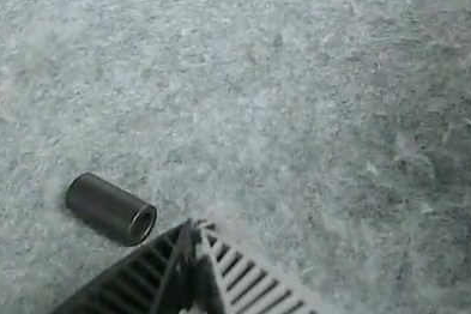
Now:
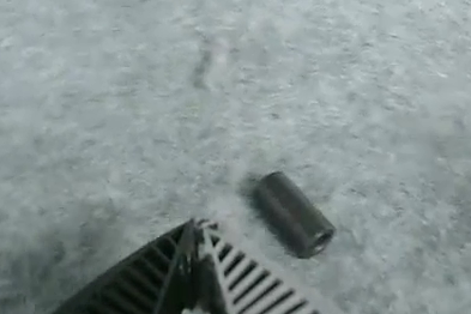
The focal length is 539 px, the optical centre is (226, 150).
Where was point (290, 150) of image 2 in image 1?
[99, 148]
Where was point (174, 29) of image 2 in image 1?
out of view
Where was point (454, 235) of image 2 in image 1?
[272, 167]
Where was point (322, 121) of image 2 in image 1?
[125, 107]
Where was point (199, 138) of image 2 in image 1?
[8, 171]
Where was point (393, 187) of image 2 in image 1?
[204, 143]
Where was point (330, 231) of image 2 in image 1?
[149, 210]
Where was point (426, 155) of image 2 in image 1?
[227, 101]
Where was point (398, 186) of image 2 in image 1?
[208, 140]
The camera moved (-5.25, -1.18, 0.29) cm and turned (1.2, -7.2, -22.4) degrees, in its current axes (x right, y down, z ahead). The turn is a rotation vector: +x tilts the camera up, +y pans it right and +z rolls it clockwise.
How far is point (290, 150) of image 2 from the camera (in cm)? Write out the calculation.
In image 1: (99, 148)
Lens distortion: small
Without the rotation = (99, 148) rotated by (-1.2, 7.2, 22.4) degrees = (175, 125)
Shift in x = 175 - 290 = -115 px
Pixels from centre = 175 - 226 = -51 px
Depth = (focal length * move right - pixels from centre * move ahead) / shift = (539 * (-5.25) - (-51) * 0.29) / (-115) = (-2829.75 - (-14.79)) / (-115) = -2814.96 / (-115) = 24.5 cm
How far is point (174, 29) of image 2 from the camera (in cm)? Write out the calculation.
In image 1: out of view, so can't triangulate
Depth: about 30.8 cm
